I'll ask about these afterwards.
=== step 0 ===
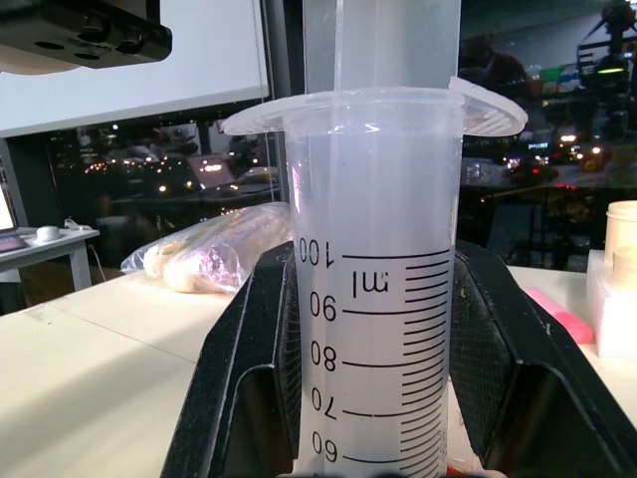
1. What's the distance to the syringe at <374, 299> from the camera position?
7.0 centimetres.
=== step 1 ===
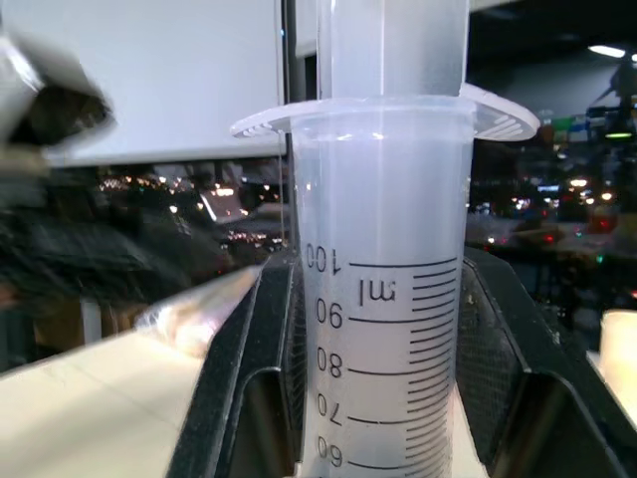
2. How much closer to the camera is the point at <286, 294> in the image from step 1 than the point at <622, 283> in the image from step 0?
28.8 centimetres.
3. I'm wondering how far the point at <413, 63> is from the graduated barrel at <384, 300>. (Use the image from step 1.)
4.2 centimetres.
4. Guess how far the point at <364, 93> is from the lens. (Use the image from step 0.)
6.7 centimetres.
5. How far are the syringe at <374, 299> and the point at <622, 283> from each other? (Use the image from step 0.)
40.2 centimetres.
